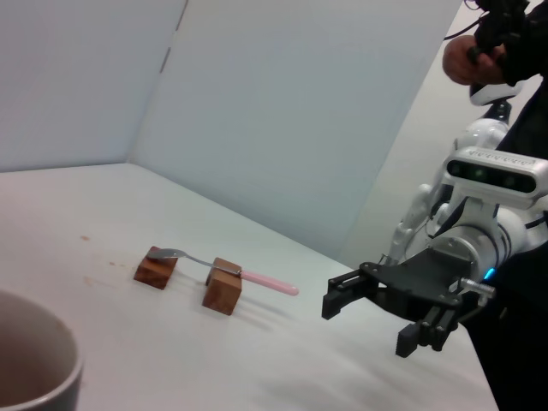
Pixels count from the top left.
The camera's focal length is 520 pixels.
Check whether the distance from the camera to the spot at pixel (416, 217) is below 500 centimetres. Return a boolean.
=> True
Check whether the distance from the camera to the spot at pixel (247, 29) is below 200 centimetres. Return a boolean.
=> True
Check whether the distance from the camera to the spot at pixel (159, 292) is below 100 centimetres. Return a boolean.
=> True
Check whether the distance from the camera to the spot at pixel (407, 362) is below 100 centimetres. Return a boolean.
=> True
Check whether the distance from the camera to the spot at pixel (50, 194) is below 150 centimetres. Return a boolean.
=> True
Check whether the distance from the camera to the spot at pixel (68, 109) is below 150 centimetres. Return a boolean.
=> True
